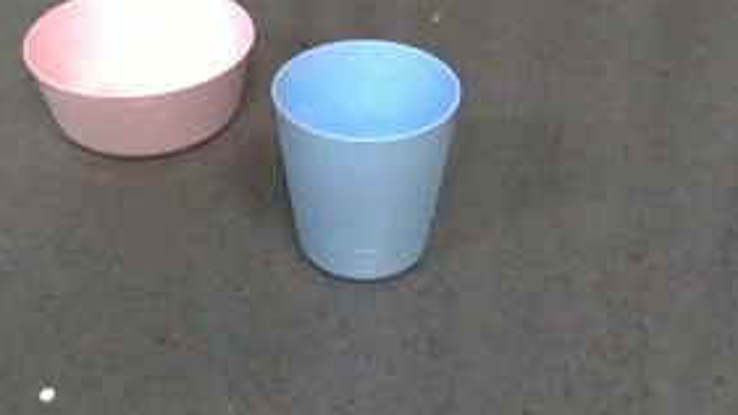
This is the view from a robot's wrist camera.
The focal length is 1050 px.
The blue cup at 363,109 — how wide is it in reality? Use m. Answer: Around 0.066 m
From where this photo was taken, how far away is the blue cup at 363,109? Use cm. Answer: Around 46.6 cm
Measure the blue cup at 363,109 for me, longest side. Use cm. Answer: Around 10.3 cm
